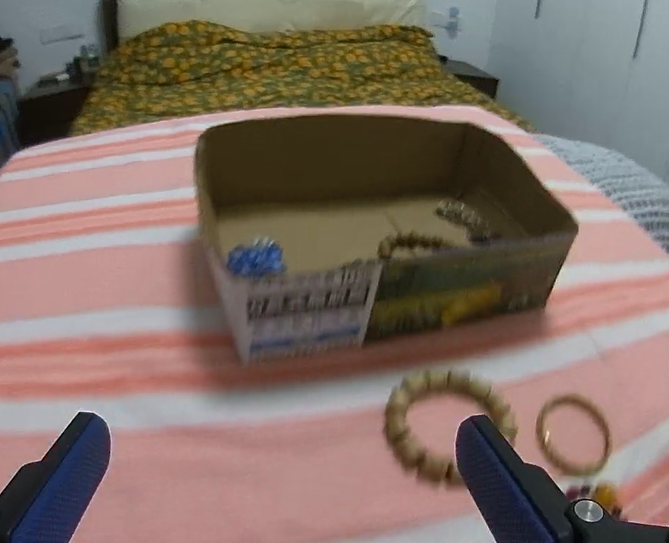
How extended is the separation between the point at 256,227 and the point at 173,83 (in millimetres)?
1613

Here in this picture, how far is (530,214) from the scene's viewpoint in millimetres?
384

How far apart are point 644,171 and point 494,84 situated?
1737mm

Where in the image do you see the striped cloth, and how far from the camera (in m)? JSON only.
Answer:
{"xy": [143, 393], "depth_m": 0.257}

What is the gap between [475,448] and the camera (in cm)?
10.3

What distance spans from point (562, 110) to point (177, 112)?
2.051 metres

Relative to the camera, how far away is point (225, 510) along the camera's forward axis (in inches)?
8.18

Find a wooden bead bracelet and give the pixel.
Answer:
(446, 428)

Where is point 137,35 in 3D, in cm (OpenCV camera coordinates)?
(-91.2, -116.6, 172.0)

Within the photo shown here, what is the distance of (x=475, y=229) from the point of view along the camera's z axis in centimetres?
42.6

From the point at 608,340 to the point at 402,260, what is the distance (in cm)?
24.0

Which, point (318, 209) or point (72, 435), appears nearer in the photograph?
point (72, 435)

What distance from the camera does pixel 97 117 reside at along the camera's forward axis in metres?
1.357

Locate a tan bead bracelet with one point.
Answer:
(414, 244)

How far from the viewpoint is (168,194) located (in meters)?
0.446

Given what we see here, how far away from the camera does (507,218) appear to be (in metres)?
0.417

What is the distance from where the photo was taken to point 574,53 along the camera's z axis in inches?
76.06

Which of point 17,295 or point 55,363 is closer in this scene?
point 55,363

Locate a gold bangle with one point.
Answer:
(573,439)

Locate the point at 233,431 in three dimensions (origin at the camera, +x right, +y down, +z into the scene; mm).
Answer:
(-60, 98, 248)

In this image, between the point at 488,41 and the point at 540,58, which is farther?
the point at 488,41
